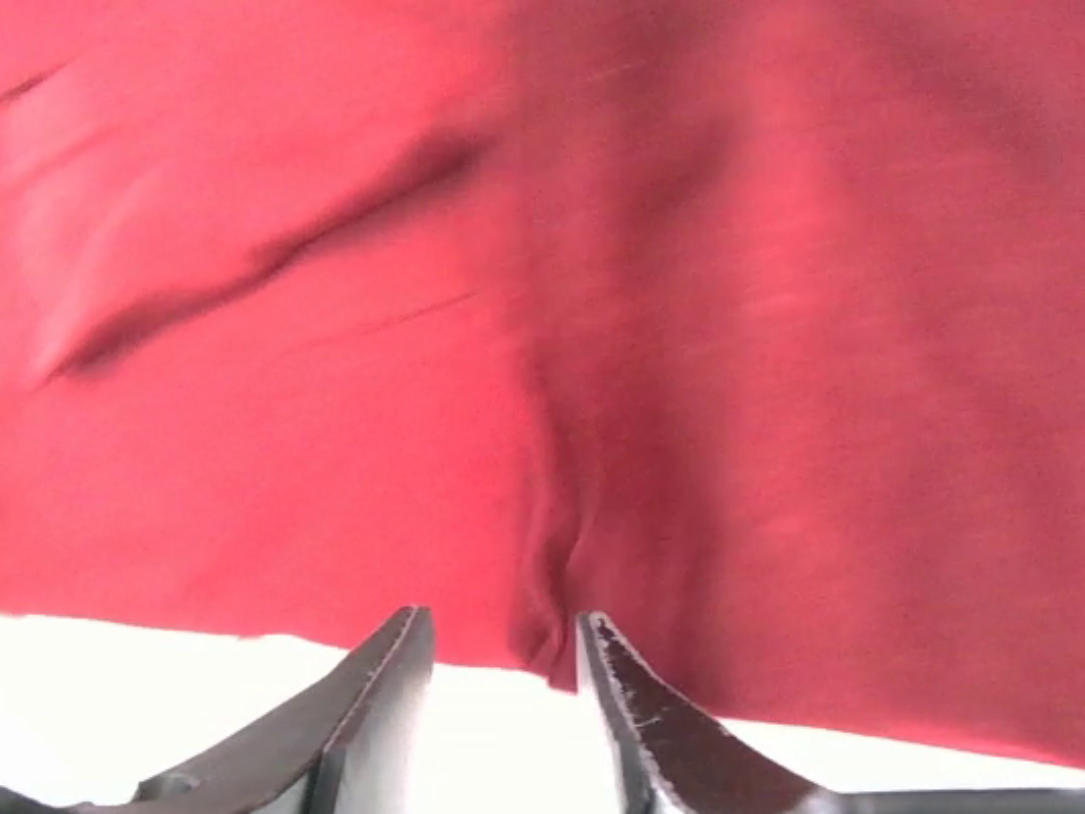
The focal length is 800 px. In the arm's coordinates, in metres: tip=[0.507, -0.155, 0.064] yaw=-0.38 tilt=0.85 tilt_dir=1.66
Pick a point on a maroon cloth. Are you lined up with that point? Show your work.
Maroon cloth: at (744, 326)
Spot straight below the gripper: (587, 584)
Error right in the picture ≈ 0.033 m
Error up in the picture ≈ 0.058 m
Picture right, in the arm's axes = (cos(yaw), sin(yaw)) = (cos(-0.38), sin(-0.38)) = (0.929, -0.371)
Picture up, in the arm's axes = (-sin(yaw), cos(yaw)) = (0.371, 0.929)
Move = error right * picture right + error up * picture up = 0.033 * (0.929, -0.371) + 0.058 * (0.371, 0.929) = (0.052, 0.042) m
Target = tip + move = (0.507, -0.155) + (0.052, 0.042) = (0.559, -0.113) m
Length of the move = sqrt(0.052^2 + 0.042^2) = 0.067 m
Lined up (within 0.02 m)? 0.067 >= 0.02, so no
